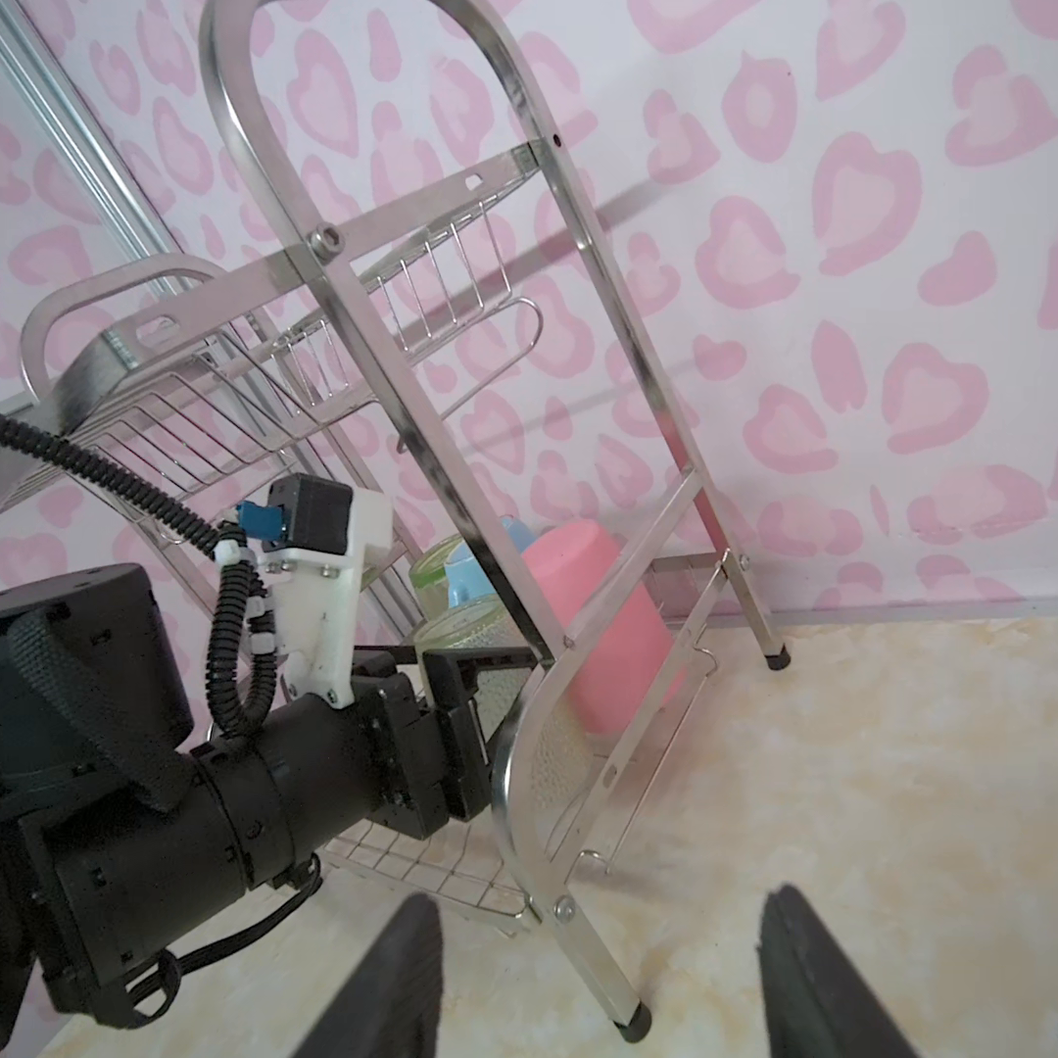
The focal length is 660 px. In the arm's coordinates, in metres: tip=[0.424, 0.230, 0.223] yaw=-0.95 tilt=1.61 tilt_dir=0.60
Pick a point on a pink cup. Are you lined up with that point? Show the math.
Pink cup: at (575, 553)
Where the gripper would land if it went straight down: below the picture
Offset right in the picture ≈ -0.032 m
Offset up in the picture ≈ 0.264 m
Picture right, in the arm's axes = (cos(yaw), sin(yaw)) = (cos(-0.95), sin(-0.95)) = (0.582, -0.813)
Picture up, in the arm's axes = (-sin(yaw), cos(yaw)) = (0.813, 0.582)
Move = offset right × picture right + offset up × picture up = -0.032 × (0.582, -0.813) + 0.264 × (0.813, 0.582) = (0.196, 0.180) m
New position = tip + move = (0.424, 0.230) + (0.196, 0.180) = (0.620, 0.410) m
Distance to move = √(0.196² + 0.180²) = 0.266 m
Lined up (within 0.02 m)? 0.266 ≥ 0.02, so no
